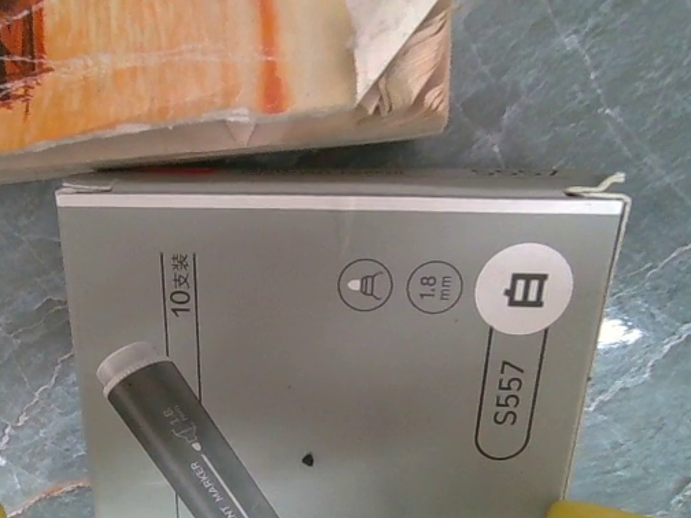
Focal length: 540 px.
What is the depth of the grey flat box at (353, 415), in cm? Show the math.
Physical size ≈ 8.0 cm
Edge pixels: (84, 415), (580, 415)
Size in the image = 580 − 84 = 496 px
Depth = focal length × physical size ÷ size in the image = 540 × 8.0 ÷ 496 = 8.7 cm
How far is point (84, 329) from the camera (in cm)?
8.4
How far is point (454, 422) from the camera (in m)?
0.085
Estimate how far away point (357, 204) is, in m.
0.076
